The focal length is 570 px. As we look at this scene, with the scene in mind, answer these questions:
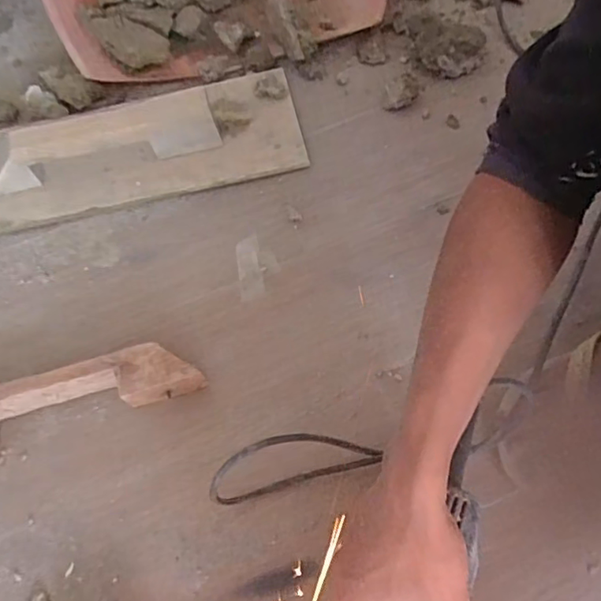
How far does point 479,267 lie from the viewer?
324mm

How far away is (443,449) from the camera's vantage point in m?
0.30

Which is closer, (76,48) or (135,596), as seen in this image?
(135,596)

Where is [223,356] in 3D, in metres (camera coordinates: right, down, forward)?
(-0.072, 0.056, 0.543)

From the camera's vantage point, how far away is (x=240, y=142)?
2.167 ft

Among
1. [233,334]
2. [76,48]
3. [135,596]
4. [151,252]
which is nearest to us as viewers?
[135,596]

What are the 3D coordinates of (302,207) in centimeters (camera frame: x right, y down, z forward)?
(0.4, -9.8, 61.8)

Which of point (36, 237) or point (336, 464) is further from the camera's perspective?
point (36, 237)

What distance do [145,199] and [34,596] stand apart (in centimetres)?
39.7

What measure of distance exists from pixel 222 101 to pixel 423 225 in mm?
293

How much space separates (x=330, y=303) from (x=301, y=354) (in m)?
0.06

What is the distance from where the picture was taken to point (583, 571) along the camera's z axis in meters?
0.42

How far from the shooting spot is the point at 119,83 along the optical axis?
71.8 cm

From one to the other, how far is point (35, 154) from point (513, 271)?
19.86 inches

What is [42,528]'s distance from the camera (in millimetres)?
484

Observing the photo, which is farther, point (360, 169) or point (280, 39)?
point (280, 39)

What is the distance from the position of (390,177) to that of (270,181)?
0.438ft

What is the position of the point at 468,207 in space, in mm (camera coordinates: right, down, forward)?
(103, -55, 342)

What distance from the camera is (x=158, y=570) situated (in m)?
0.46

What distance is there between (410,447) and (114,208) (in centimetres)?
46.2

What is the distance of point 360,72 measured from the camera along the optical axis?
2.344ft

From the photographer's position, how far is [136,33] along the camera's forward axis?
71.7cm

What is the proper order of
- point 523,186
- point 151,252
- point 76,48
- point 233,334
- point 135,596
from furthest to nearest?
point 76,48 > point 151,252 > point 233,334 > point 135,596 > point 523,186
